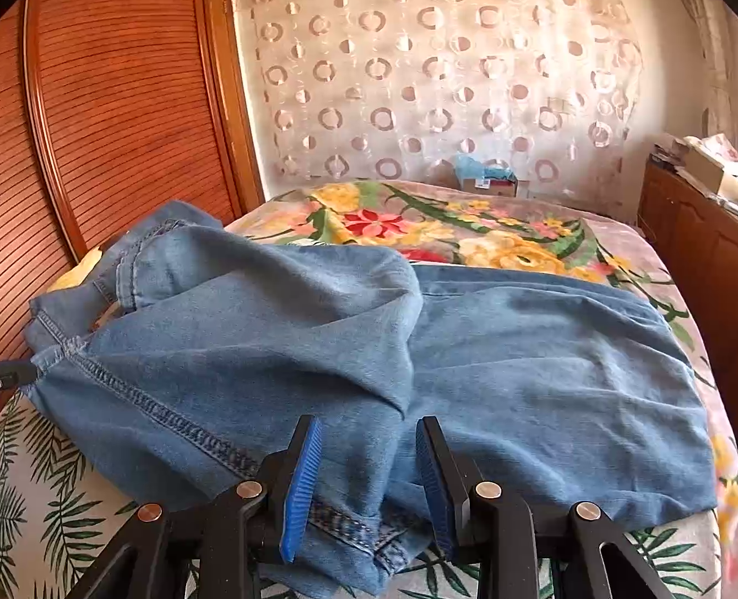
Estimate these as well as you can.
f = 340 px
- How far from the spot at pixel (625, 210) is the spot at pixel (404, 210)?
(a) 0.75 meters (b) 1.36 meters (c) 2.48 meters
- (b)
- How far away from the viewer does the spot at pixel (526, 468) sit?
(a) 0.06 meters (b) 0.09 meters (c) 0.13 meters (d) 0.04 meters
- (c)
- Need the closer of the spot at pixel (424, 175) and the spot at pixel (221, 172) to the camera.
(a) the spot at pixel (221, 172) (b) the spot at pixel (424, 175)
- (a)
- how much farther is the spot at pixel (293, 164) compared to the spot at pixel (404, 210)
(a) 1.30 meters (b) 0.92 meters
- (b)
- the depth at the spot at pixel (422, 124)?
(a) 10.18 meters (b) 5.63 meters (c) 1.73 meters (d) 3.12 meters
- (c)
- 4 meters — is the spot at pixel (625, 210) closer than that to the camera?
(a) Yes (b) No
- (a)
- distance from the spot at pixel (221, 172) to the spot at pixel (526, 468)?
(a) 0.78 meters (b) 1.31 meters
- (b)
- How far is the spot at pixel (422, 124) to the spot at pixel (424, 175)?
(a) 0.21 meters (b) 0.30 meters
- (b)
